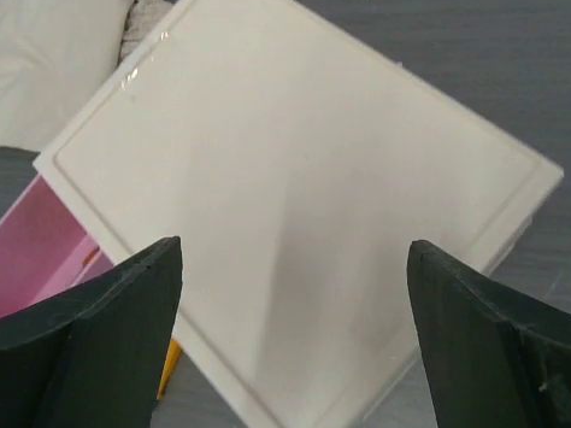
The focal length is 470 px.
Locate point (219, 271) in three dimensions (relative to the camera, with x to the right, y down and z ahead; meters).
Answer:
(-0.031, 0.028, 0.230)

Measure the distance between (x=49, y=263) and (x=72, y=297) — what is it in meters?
0.274

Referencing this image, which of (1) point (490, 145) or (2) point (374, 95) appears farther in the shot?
(2) point (374, 95)

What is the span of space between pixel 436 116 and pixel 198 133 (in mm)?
123

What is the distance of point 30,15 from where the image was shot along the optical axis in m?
0.626

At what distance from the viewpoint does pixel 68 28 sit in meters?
0.585

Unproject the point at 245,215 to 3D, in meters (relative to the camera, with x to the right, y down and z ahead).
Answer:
(-0.020, 0.000, 0.233)

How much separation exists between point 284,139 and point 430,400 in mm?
284

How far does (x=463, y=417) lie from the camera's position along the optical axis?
0.328 ft

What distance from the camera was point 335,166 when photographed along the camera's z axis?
22.5 centimetres

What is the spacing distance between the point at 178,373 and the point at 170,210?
0.937 ft

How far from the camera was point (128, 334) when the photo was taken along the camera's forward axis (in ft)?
0.350

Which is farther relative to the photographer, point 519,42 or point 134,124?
point 519,42

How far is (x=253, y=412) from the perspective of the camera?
20.7 centimetres

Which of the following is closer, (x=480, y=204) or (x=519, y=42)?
(x=480, y=204)

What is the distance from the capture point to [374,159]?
0.721 feet

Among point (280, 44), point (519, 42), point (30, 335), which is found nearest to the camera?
point (30, 335)

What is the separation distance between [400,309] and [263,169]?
94 millimetres

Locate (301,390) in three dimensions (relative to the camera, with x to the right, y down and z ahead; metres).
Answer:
(0.007, 0.074, 0.203)

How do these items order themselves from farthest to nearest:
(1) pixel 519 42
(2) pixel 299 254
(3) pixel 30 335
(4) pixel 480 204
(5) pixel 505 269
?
(1) pixel 519 42 > (5) pixel 505 269 > (2) pixel 299 254 > (4) pixel 480 204 > (3) pixel 30 335

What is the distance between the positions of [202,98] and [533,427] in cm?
22.7

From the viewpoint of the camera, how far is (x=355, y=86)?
0.760 ft

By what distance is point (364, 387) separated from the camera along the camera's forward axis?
19.6 cm
